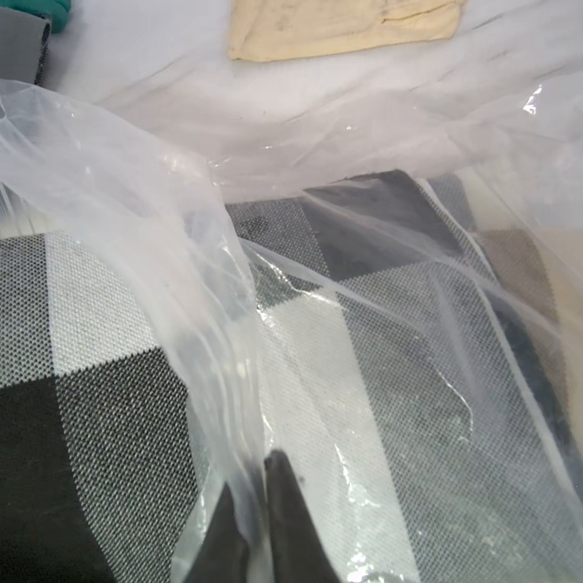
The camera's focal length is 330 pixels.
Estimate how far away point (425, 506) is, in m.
0.15
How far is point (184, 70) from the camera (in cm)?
36.5
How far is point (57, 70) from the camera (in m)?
0.40
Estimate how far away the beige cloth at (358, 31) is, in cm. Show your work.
True size ~ 22.5 cm
Edge pixels: (231, 31), (454, 31)
Size in the image = 454 - 231 = 223 px
Distance = focal length * true size / size in the image = 330 * 22.5 / 223 = 33.3 cm
